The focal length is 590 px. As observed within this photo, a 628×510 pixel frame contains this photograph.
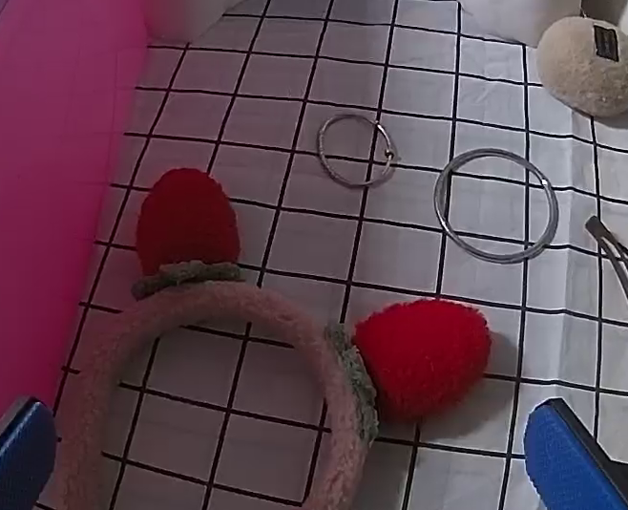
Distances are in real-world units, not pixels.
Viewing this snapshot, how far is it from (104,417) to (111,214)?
0.401 feet

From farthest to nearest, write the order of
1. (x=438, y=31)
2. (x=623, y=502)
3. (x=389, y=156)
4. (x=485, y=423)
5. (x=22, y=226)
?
1. (x=438, y=31)
2. (x=389, y=156)
3. (x=485, y=423)
4. (x=22, y=226)
5. (x=623, y=502)

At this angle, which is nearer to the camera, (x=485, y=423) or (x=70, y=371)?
(x=485, y=423)

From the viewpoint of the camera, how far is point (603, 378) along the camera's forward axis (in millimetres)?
277

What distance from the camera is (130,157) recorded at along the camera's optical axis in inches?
13.91

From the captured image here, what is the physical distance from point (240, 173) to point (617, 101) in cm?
23.8

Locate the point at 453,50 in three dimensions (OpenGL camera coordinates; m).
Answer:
(0.096, 0.138, -0.373)

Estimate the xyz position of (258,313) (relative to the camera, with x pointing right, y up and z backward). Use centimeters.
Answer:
(-2.6, -2.8, -27.4)

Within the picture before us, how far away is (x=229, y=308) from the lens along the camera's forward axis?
27.8cm

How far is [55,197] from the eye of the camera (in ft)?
0.868

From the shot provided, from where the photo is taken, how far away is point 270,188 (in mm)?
336

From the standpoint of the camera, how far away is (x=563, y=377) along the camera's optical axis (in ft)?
0.909

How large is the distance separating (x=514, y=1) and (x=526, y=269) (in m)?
0.172

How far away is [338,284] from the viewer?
30.9 centimetres

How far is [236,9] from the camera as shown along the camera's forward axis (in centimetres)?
40.4

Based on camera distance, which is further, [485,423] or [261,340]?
[261,340]

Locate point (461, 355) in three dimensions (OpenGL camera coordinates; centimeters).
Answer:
(6.6, -4.5, -25.5)

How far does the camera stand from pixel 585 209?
31.7 centimetres

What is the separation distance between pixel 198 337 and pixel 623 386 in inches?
8.94

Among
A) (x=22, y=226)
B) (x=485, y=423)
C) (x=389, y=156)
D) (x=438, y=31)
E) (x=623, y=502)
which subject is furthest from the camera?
(x=438, y=31)

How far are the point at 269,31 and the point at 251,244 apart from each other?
6.55 inches

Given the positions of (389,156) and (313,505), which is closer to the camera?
(313,505)

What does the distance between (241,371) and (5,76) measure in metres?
0.179
